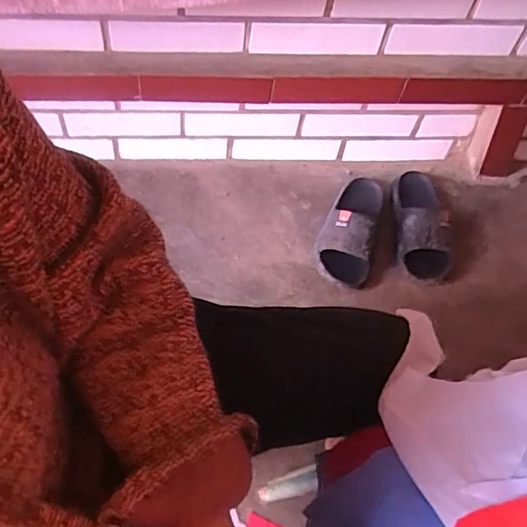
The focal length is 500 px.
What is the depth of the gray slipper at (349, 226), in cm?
100.2
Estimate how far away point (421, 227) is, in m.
0.955
